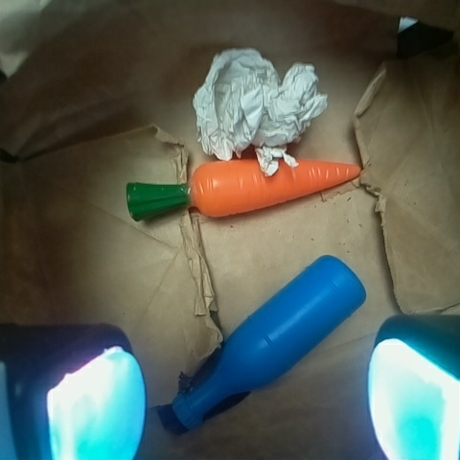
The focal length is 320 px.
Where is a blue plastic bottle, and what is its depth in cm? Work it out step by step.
Pixel: (286, 328)
Endpoints: (239, 327), (282, 374)
Apparent span = √((282 - 239)² + (374 - 327)²) = 64 px
True span ≈ 3.1 cm
Depth = focal length · true span / apparent span = 320 · 3.1 / 64 = 15.5 cm
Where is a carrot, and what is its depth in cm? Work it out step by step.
Pixel: (222, 189)
Endpoints: (127, 197), (354, 177)
Apparent span = √((354 - 127)² + (197 - 177)²) = 228 px
True span ≈ 12.3 cm
Depth = focal length · true span / apparent span = 320 · 12.3 / 228 = 17.3 cm
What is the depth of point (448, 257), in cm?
18.1
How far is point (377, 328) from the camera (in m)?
0.180
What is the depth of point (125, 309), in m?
0.173
